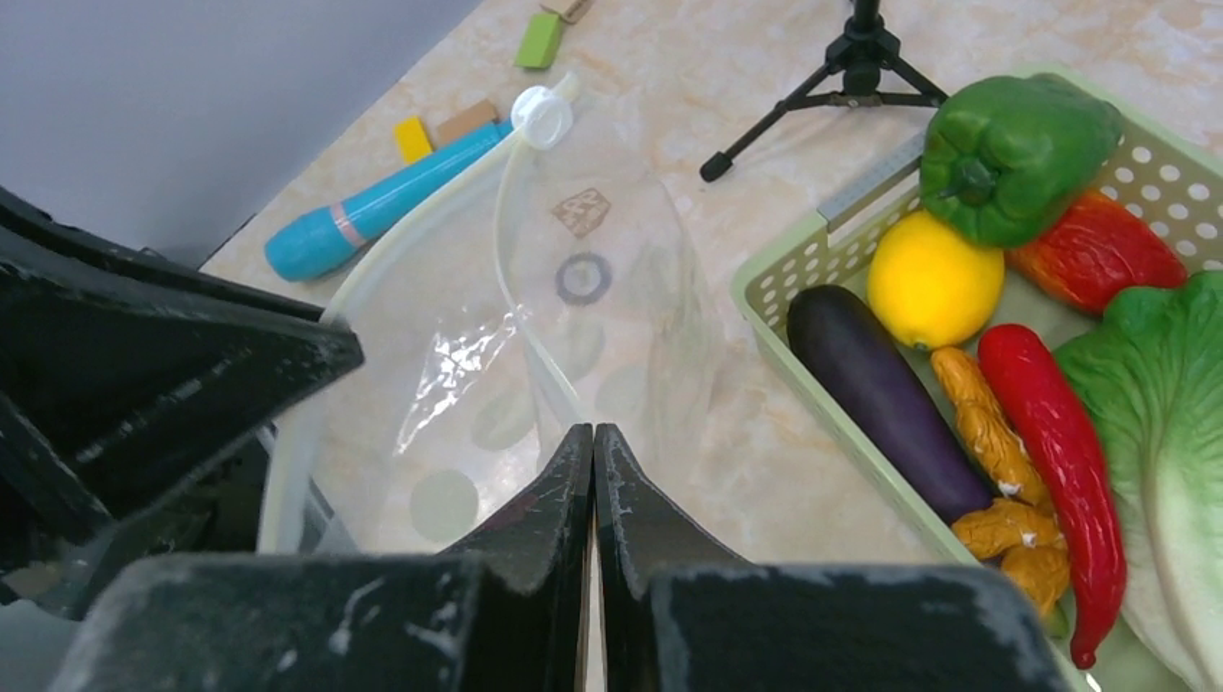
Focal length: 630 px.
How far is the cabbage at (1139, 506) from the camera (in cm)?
28.1
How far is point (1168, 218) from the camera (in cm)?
31.0
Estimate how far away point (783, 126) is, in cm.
44.2
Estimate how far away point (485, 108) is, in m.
0.50
